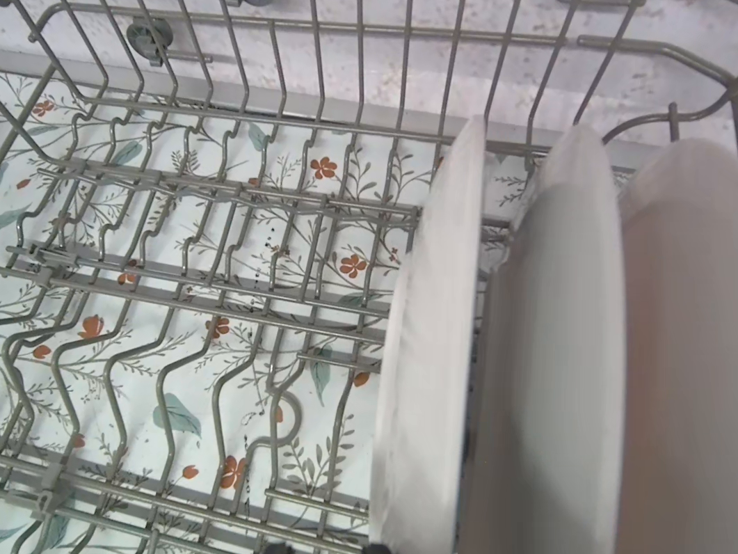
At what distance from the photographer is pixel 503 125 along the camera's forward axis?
0.34m

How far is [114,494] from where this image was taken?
8.73 inches

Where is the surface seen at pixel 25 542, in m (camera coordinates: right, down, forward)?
(-0.179, 0.129, 0.221)

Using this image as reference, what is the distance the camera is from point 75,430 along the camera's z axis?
23.9 cm

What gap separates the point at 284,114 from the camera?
34.4 centimetres

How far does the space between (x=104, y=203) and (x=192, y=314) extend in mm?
109

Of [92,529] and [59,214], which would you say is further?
[59,214]

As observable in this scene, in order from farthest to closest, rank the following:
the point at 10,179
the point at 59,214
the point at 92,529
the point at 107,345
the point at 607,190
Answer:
the point at 10,179, the point at 59,214, the point at 107,345, the point at 92,529, the point at 607,190

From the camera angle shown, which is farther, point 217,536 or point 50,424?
point 50,424

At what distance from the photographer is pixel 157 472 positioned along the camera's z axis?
237mm

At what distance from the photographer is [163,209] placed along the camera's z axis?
30.5cm

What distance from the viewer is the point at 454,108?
340mm

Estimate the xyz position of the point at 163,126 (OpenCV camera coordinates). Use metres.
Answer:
(-0.154, -0.104, 0.342)

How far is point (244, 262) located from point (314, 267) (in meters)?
0.04

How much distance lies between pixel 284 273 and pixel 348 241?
4.4cm

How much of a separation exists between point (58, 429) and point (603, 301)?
0.920 ft

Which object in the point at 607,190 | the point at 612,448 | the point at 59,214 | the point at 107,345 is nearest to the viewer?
the point at 612,448

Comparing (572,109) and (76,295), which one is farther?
(572,109)

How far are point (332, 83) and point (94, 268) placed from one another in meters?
0.20

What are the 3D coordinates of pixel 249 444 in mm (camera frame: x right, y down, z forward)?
(-66, 85, 244)

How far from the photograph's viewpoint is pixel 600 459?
0.08 m

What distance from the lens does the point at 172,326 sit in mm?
274

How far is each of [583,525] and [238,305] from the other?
0.756 feet
